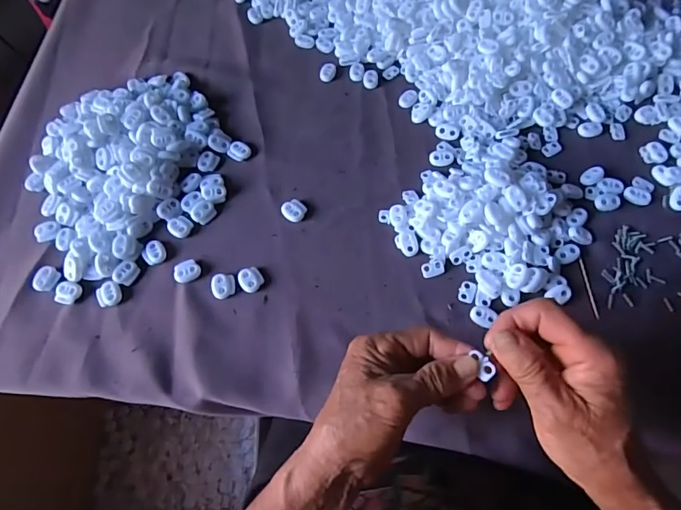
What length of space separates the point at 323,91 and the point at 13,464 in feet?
2.159

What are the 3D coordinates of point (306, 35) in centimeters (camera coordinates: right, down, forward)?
(-3.8, -24.3, 51.2)

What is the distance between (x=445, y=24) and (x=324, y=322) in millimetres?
332

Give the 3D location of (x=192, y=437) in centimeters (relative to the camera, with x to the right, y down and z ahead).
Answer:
(-26.5, 32.8, 82.5)

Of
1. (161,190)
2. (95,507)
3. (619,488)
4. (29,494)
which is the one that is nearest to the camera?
(619,488)

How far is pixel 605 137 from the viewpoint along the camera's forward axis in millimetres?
445

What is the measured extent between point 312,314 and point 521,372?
0.573ft

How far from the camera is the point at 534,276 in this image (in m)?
0.371

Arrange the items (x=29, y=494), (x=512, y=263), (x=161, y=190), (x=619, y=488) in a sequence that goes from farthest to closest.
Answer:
(x=29, y=494)
(x=161, y=190)
(x=512, y=263)
(x=619, y=488)

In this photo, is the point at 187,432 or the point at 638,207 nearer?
the point at 638,207

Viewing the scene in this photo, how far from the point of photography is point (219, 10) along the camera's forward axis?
0.536m

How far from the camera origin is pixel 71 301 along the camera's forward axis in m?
0.393

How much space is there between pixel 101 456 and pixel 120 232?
617mm

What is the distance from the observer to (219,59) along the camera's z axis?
19.90 inches

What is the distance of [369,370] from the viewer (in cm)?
27.5

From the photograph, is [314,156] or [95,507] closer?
[314,156]

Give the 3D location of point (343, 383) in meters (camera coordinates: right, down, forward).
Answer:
(0.002, 0.077, 0.275)

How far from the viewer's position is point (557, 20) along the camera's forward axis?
45.3cm

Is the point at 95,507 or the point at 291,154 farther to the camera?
the point at 95,507

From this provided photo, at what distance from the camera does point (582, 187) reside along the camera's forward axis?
16.52 inches

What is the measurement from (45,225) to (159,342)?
16.0 cm

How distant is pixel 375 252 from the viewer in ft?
1.326

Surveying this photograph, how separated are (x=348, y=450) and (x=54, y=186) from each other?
36.3 cm
